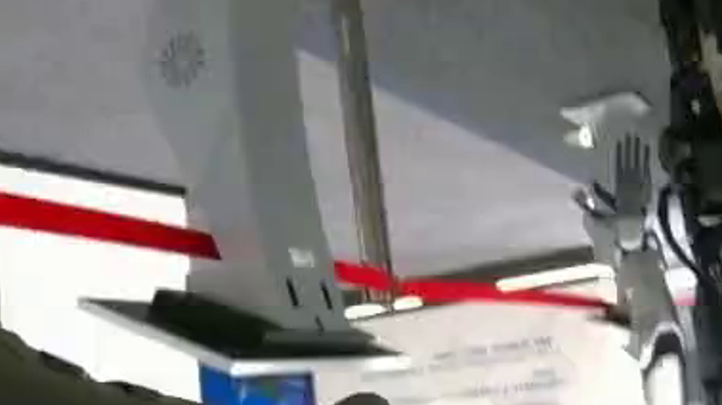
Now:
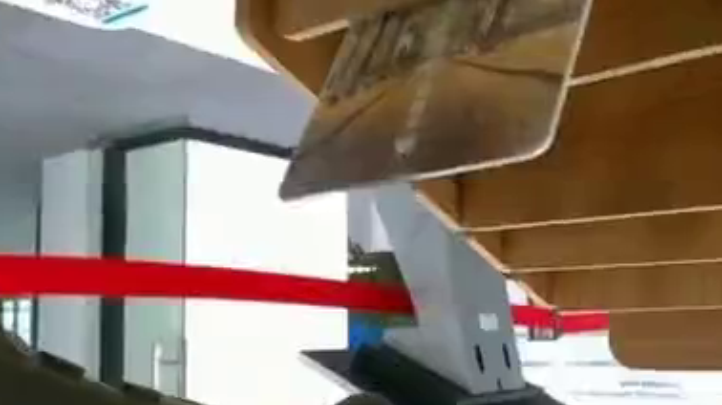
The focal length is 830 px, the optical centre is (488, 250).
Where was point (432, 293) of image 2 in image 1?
[234, 224]
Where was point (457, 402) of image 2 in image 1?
[265, 335]
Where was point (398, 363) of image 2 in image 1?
[199, 307]
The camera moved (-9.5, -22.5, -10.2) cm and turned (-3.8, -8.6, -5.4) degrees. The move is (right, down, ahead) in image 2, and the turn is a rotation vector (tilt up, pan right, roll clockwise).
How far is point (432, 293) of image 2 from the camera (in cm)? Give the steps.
In image 1: (234, 224)
Lens distortion: small
Without the rotation = (234, 224) rotated by (3.8, 8.6, 5.4) degrees = (370, 153)
Shift in y = 153 - 293 = -140 px
Pixels from centre = 153 - 250 = -97 px
Depth = (focal length * move down - pixels from centre * move ahead) / shift = (830 * (-22.5) - (-97) * (-10.2)) / (-140) = (-18675 - 989.4) / (-140) = -19664.4 / (-140) = 140.5 cm
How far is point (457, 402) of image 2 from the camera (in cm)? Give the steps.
In image 1: (265, 335)
Lens distortion: small
Without the rotation = (265, 335) rotated by (3.8, 8.6, 5.4) degrees = (391, 263)
Shift in y = 263 - 402 = -139 px
Pixels from centre = 263 - 250 = 13 px
Depth = (focal length * move down - pixels from centre * move ahead) / shift = (830 * (-22.5) - 13 * (-10.2)) / (-139) = (-18675 - (-132.6)) / (-139) = -18542.4 / (-139) = 133.4 cm
